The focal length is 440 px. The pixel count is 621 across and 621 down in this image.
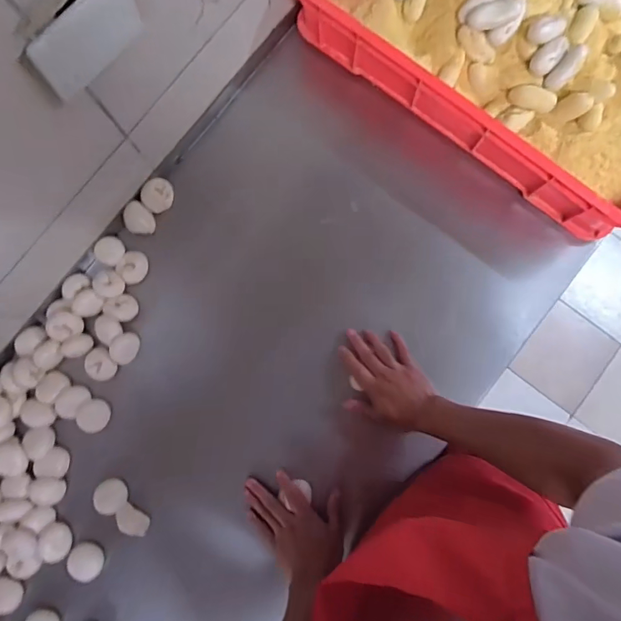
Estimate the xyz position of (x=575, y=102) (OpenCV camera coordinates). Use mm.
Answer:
(374, -293, 622)

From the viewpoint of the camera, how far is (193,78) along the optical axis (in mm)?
617

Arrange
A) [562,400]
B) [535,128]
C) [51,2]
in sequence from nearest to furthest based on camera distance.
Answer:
[51,2], [535,128], [562,400]

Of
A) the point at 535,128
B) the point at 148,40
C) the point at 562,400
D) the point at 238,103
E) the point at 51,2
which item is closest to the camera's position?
the point at 51,2

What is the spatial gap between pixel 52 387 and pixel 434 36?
0.78 meters

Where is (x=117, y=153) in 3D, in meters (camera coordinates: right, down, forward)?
(-0.260, -0.210, 0.593)

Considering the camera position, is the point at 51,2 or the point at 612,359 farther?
the point at 612,359

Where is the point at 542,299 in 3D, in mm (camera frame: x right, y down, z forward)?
(363, -18, 691)

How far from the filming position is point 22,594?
659 mm

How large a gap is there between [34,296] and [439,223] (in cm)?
61.4

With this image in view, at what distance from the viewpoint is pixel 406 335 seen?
675 mm

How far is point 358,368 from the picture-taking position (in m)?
0.67

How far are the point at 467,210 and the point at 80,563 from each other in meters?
0.79

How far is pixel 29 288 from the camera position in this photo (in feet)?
2.04

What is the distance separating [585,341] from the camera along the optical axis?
148.2 centimetres

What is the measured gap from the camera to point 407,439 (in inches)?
26.04

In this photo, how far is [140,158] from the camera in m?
0.63

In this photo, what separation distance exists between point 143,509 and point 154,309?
0.30 m

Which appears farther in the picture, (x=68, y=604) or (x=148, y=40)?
(x=68, y=604)

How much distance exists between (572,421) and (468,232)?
3.650 ft

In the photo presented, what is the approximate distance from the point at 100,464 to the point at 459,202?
0.69 meters

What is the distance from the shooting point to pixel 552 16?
2.081 feet

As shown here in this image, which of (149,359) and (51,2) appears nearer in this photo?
(51,2)
